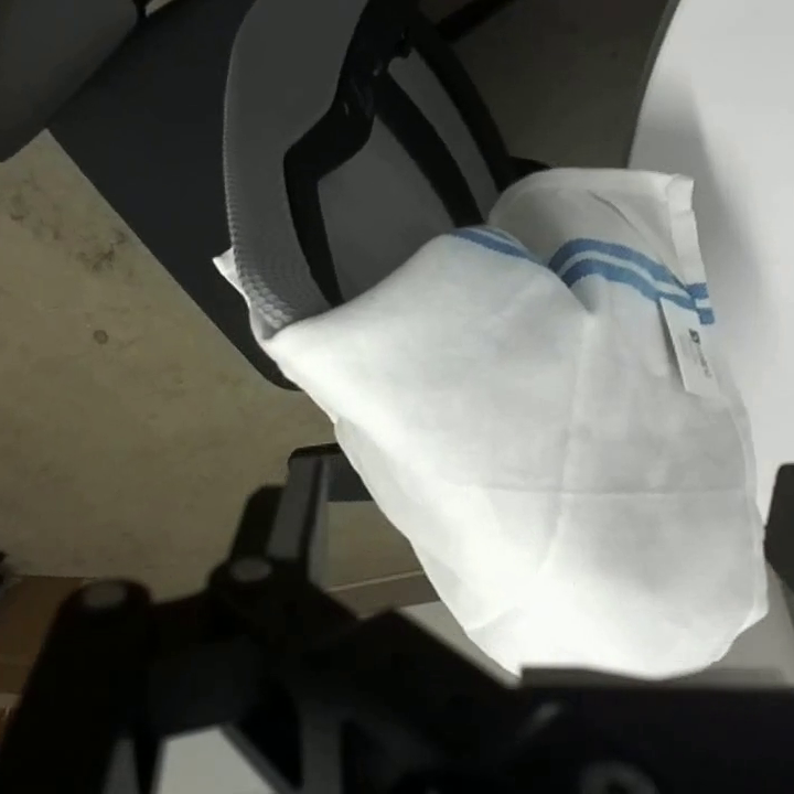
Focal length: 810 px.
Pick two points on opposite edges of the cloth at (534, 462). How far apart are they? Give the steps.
Real span ≈ 16.9 cm
Opposite edges: (399, 529), (727, 367)
Span in the image = √((727 - 399)² + (529 - 367)²) = 366 px
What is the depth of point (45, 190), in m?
1.547
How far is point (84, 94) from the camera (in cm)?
86.6
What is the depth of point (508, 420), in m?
0.322
